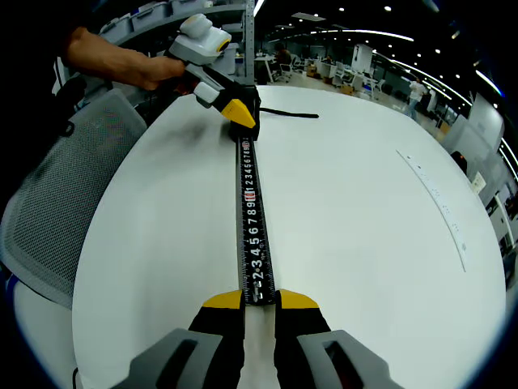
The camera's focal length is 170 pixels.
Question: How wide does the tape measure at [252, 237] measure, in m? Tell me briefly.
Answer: The tape measure at [252, 237] is approximately 0.025 metres in width.

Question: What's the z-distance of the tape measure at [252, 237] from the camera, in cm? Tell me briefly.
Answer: The camera is separated from the tape measure at [252, 237] by 14.1 centimetres.

